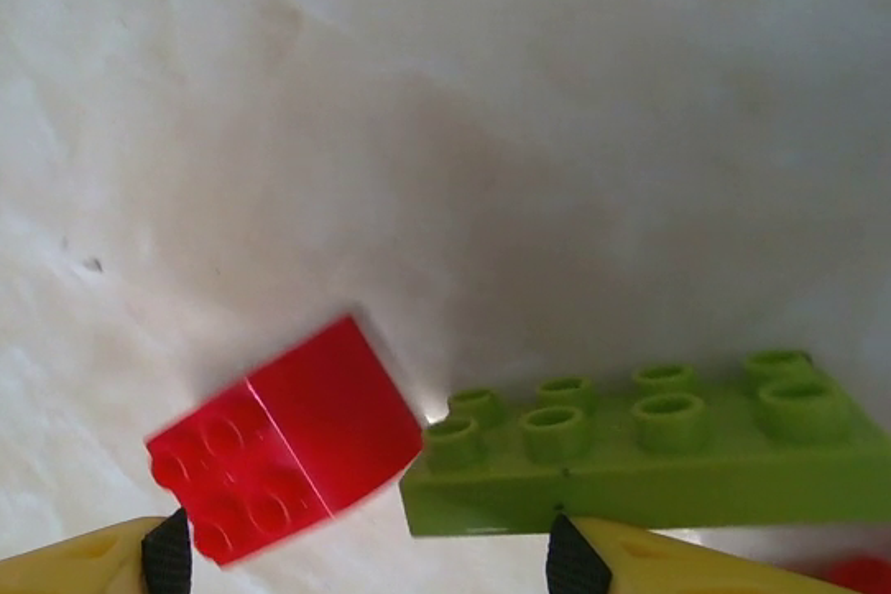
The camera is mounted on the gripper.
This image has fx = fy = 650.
<question>Is it accurate to tell a viewer of this photo that the long lime green lego @ [768, 445] sits on the left side of the red lego @ [316, 430]?</question>
<answer>No.</answer>
<question>If this photo were rotated 90 degrees clockwise, would the red lego @ [316, 430] be below or above the long lime green lego @ [768, 445]?</question>
<answer>Above.</answer>
